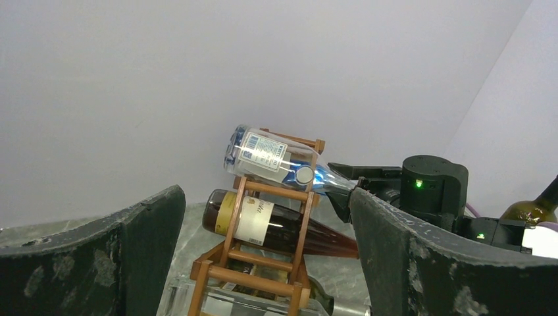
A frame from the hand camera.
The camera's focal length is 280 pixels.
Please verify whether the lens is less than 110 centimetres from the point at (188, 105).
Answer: yes
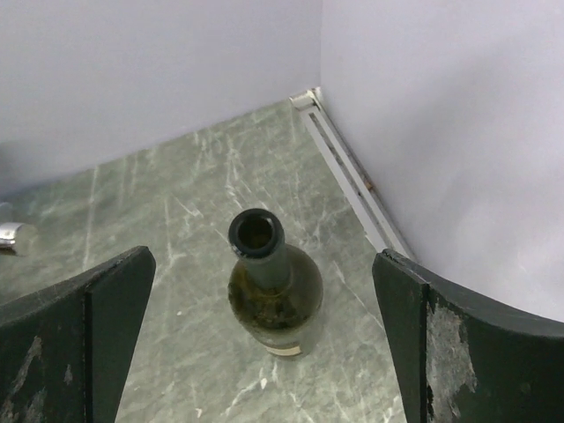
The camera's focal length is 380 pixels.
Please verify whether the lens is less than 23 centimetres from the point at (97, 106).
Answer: no
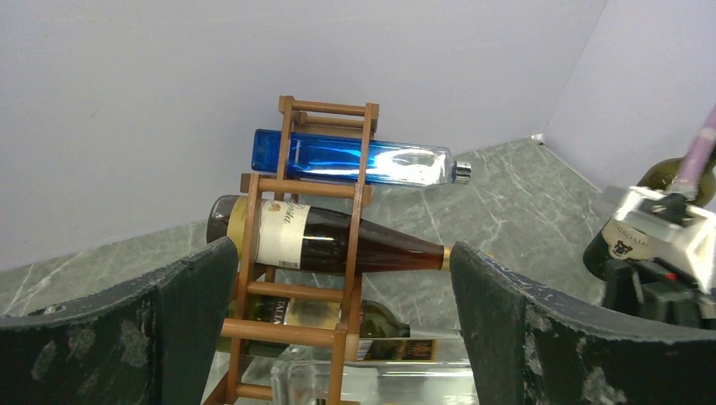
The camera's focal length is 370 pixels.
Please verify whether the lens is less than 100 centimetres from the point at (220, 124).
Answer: yes
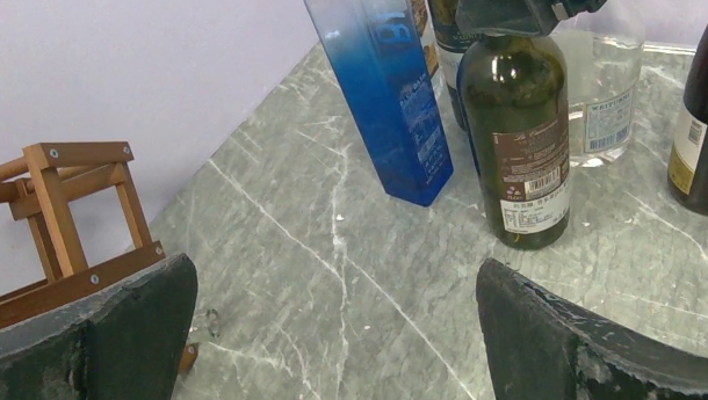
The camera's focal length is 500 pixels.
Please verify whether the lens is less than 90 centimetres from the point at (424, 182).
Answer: yes
